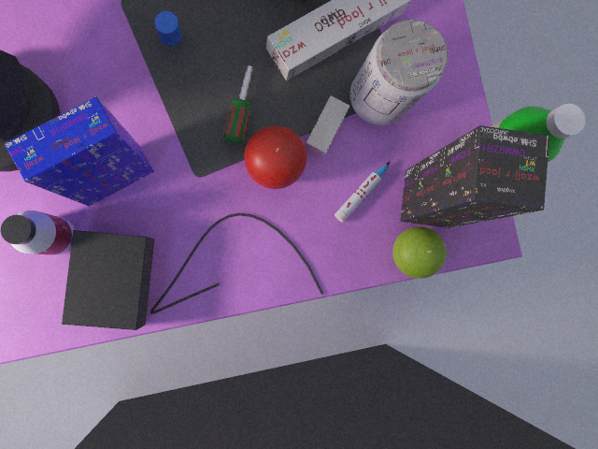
1. Which one is farther, camera-wise: the block at pixel (327, 125) or the box at pixel (477, 179)?
the block
2. Tell me if the spot at (177, 24) is beyond 100 cm from the camera. (Y/N)
N
3. distance from camera to the spot at (244, 113)?
approx. 62.7 cm
4. Which lies at the greater depth: the cylinder at pixel (168, 28) or the spot at (89, 126)?
the cylinder at pixel (168, 28)
